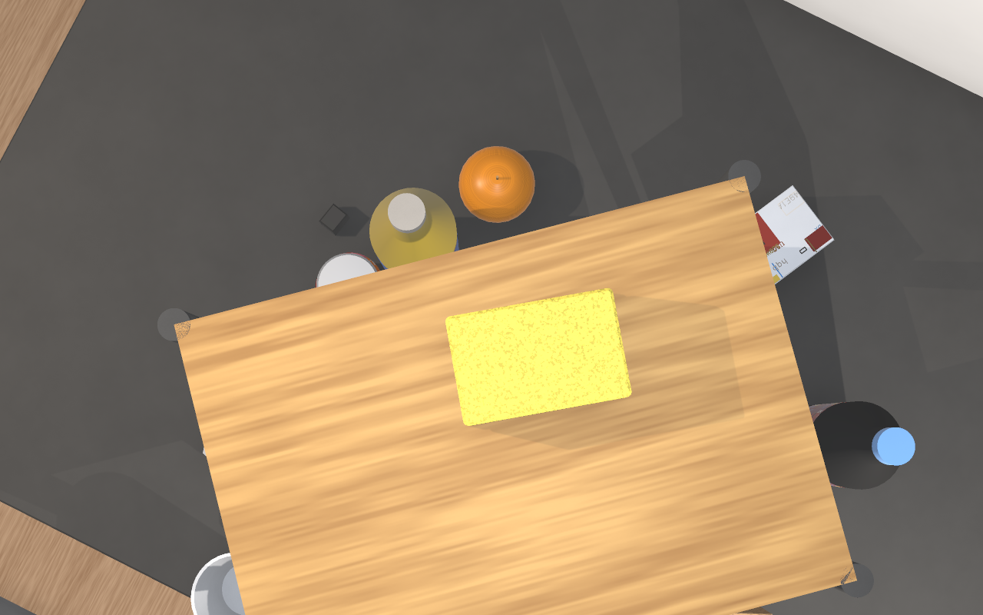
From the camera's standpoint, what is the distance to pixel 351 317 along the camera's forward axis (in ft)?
3.252

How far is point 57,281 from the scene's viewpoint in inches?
59.62

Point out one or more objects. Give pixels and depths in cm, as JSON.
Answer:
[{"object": "sponge", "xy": [537, 357], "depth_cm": 95.9}]

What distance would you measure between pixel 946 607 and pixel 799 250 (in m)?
0.382

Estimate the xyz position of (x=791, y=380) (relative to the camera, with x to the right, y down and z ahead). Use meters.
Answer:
(0.194, 0.047, 0.990)

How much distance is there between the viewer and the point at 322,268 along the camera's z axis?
1416 millimetres

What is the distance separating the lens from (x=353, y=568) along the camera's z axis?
0.978 meters

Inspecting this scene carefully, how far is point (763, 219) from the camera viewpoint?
4.743 feet

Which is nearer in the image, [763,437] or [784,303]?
[763,437]

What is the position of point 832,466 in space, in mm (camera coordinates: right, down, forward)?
(291, 136, 1307)

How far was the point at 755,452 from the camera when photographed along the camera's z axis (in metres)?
0.986

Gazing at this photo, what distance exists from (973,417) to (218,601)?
0.759 m

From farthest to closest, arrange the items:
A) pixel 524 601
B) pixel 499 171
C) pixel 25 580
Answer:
pixel 25 580, pixel 499 171, pixel 524 601

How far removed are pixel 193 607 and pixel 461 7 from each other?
64.1 cm

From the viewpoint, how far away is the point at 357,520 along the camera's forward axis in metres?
0.981

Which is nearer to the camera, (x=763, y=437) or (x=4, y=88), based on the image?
(x=763, y=437)

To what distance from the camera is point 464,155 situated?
1.527m

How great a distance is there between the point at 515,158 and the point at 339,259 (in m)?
0.198
